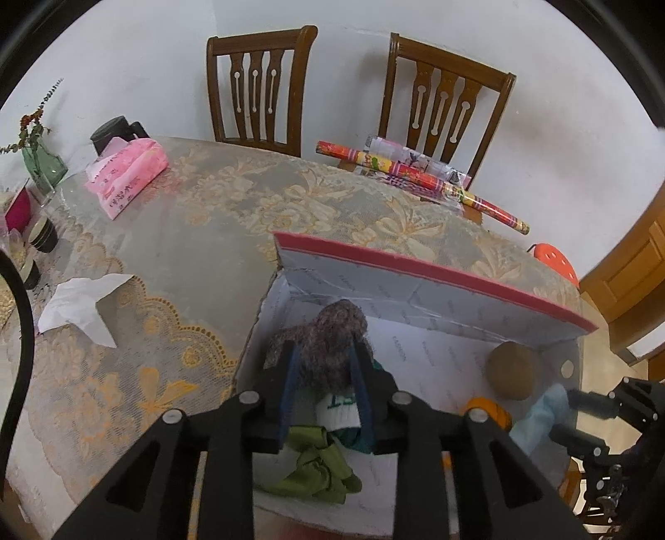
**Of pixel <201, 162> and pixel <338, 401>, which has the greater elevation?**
Pixel <338, 401>.

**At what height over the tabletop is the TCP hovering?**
0.076 m.

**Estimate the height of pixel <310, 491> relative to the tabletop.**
0.024 m.

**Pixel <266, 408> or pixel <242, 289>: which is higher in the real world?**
Pixel <266, 408>.

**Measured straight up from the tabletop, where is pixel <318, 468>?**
0.022 m.

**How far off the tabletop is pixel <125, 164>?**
0.056 m.

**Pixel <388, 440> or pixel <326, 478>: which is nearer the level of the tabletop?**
Pixel <326, 478>.

